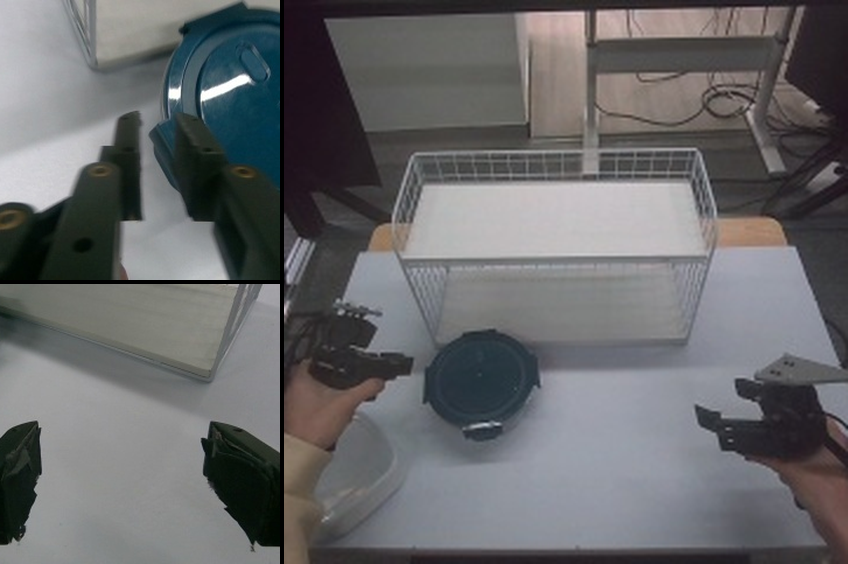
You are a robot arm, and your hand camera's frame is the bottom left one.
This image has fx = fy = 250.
Pixel (63, 463) further away than pixel (28, 452)? Reply YES or NO.
YES
Estimate the distance between the camera and pixel (113, 522). Use meters.
That's 0.194 metres.
What's the camera depth reading for pixel (78, 543), in meters?
The depth is 0.185 metres.
Please estimate how far pixel (78, 543) lies from pixel (63, 463). Use meters.
About 0.069 metres.
How far does pixel (12, 333) lie from the point of view of this shot, in meters?
That's 0.321 metres.
Kindly provide the distance between pixel (12, 333) and pixel (203, 301). Use meters.
The distance is about 0.250 metres.
depth of pixel (203, 301)
Use meters.
Close to 0.323 metres.
